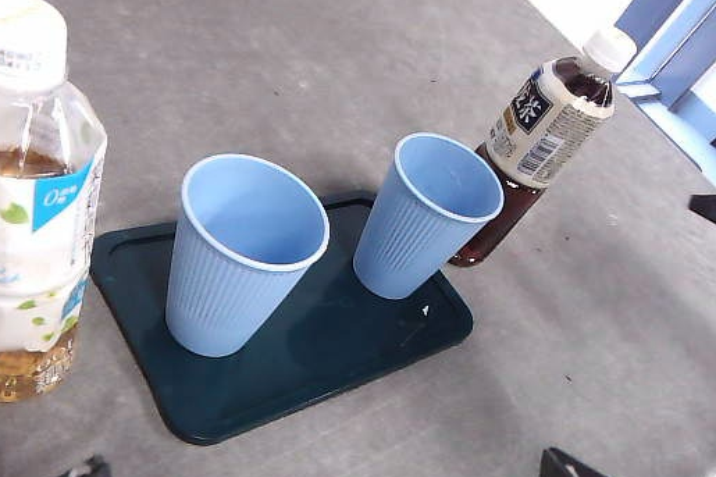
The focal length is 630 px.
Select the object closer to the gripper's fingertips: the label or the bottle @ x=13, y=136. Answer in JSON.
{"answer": "bottle"}
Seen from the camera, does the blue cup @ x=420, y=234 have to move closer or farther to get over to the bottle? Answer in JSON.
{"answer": "closer"}
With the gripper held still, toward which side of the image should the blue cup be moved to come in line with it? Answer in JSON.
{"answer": "left"}
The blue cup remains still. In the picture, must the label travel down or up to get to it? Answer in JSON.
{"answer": "down"}
